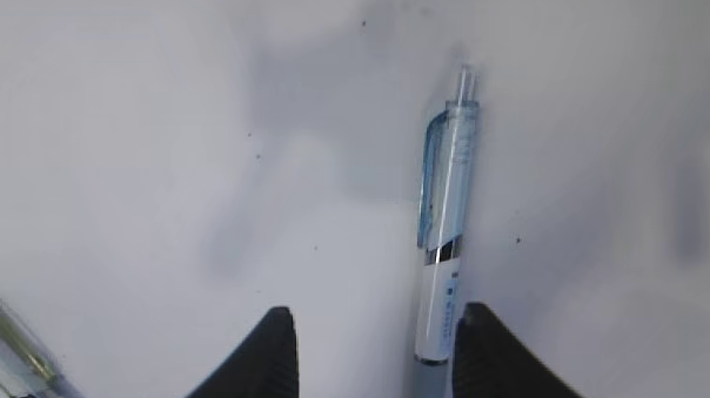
Getting the TCP in line with the blue clip at (431, 143) takes 2.1 cm to the right and 1.3 cm up.
The forward offset of the blue clip at (431, 143) from the gripper's fingertips along the gripper's axis is 7.7 cm.
